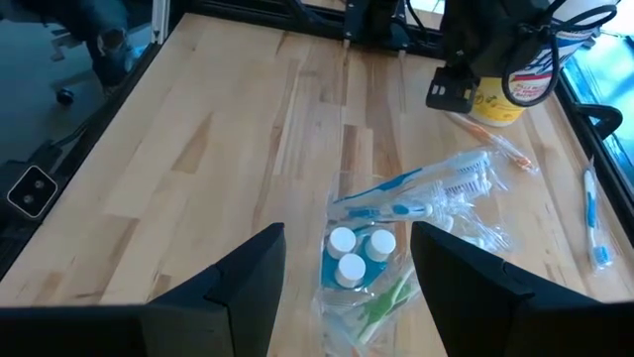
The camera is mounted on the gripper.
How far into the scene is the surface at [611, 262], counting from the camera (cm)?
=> 40.7cm.
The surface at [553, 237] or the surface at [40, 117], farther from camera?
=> The surface at [40, 117].
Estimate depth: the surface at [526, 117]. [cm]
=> 55.4cm.
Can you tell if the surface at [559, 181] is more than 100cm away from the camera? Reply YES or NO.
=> NO.
